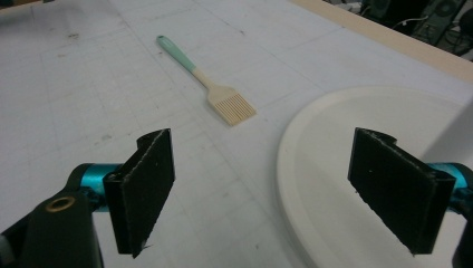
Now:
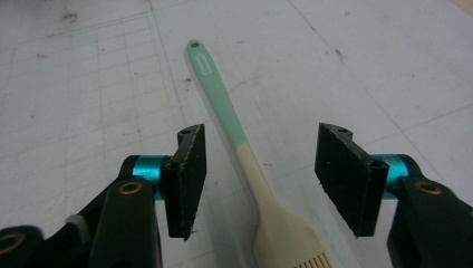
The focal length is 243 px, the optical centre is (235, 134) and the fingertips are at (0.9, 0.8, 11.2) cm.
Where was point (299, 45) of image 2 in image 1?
[220, 31]
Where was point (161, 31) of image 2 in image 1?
[138, 35]
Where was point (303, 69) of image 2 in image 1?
[224, 40]
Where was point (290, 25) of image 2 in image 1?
[214, 23]
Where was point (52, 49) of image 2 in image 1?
[68, 51]
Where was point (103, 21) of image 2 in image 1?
[97, 35]
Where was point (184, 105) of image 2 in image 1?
[161, 63]
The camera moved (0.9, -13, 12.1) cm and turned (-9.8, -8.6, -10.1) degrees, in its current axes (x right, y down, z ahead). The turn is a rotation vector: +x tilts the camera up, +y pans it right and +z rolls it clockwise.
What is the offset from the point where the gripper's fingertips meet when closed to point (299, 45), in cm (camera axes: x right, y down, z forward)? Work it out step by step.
Match in image 1: (220, 31)
Lens distortion: small
With the camera's turn undone = (220, 31) rotated by (9.8, 8.6, 10.1) degrees = (281, -21)
Shift in y = -21 - 45 = -66 px
Pixels from centre = -21 - 134 = -155 px
Depth = (focal length * move down - pixels from centre * move ahead) / shift = (243 * (-13) - (-155) * 12.1) / (-66) = (-3159 - (-1875.5)) / (-66) = -1283.5 / (-66) = 19.4 cm
Right of the camera = (x - centre x) * depth / focal length = (299 - 235) * 19.4 / 243 = 5.1 cm
Down from the camera = (y - centre y) * depth / focal length = (45 - 134) * 19.4 / 243 = -7.1 cm
Offset = (right, down, depth) - fingertips = (5.1, -7.1, 19.4) - (0.9, 0.8, 11.2) = (4.2, -7.9, 8.2) cm
Between the fingers? no
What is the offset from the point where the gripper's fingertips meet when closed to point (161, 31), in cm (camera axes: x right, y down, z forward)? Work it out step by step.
Match in image 1: (138, 35)
Lens distortion: small
With the camera's turn undone = (138, 35) rotated by (9.8, 8.6, 10.1) degrees = (194, -25)
Shift in y = -25 - 31 = -56 px
Pixels from centre = -25 - 134 = -159 px
Depth = (focal length * move down - pixels from centre * move ahead) / shift = (243 * (-13) - (-159) * 12.1) / (-56) = (-3159 - (-1923.9)) / (-56) = -1235.1 / (-56) = 22.1 cm
Right of the camera = (x - centre x) * depth / focal length = (161 - 235) * 22.1 / 243 = -6.7 cm
Down from the camera = (y - centre y) * depth / focal length = (31 - 134) * 22.1 / 243 = -9.4 cm
Offset = (right, down, depth) - fingertips = (-6.7, -9.4, 22.1) - (0.9, 0.8, 11.2) = (-7.6, -10.2, 10.9) cm
Between the fingers? no
